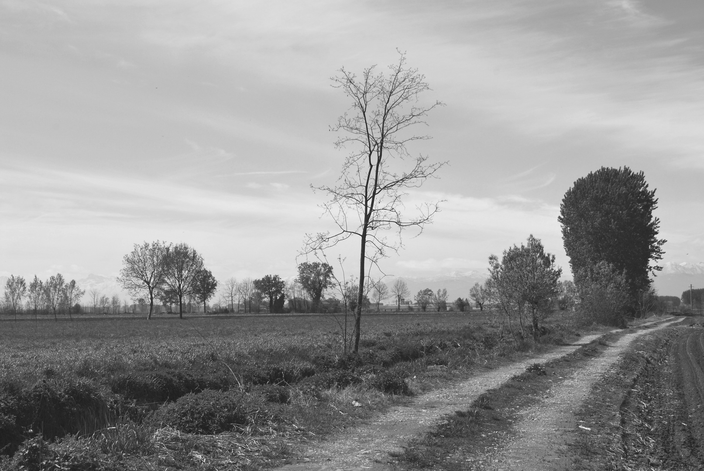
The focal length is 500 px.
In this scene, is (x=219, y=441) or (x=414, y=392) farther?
(x=414, y=392)

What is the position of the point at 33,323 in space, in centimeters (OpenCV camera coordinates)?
(-3458, 960, 5478)

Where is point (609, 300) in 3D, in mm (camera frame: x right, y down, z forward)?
(23282, 5850, 45500)

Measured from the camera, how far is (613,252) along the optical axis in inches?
2144

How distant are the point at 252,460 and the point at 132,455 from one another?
1.72 meters

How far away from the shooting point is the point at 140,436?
780 centimetres

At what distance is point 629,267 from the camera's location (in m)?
54.9

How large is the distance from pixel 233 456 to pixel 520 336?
2378 cm

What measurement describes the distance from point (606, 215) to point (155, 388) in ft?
173

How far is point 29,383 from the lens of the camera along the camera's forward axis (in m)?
10.9

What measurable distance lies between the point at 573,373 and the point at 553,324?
29936mm

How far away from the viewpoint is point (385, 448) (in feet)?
26.3

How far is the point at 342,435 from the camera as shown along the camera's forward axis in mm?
8859

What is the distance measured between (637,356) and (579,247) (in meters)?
38.2

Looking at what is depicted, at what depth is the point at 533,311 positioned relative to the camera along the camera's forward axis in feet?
91.8

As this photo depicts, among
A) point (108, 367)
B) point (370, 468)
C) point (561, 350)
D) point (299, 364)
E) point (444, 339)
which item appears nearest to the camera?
point (370, 468)

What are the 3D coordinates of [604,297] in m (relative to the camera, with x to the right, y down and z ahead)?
(22.89, 5.63, 45.66)

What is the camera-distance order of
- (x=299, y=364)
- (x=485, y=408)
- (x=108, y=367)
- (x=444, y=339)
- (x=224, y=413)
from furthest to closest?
(x=444, y=339), (x=299, y=364), (x=108, y=367), (x=485, y=408), (x=224, y=413)

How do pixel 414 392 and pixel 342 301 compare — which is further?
pixel 342 301

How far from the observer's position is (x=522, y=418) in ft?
34.5

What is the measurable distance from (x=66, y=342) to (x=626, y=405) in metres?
27.1

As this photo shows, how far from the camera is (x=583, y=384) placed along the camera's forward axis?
14.5 meters
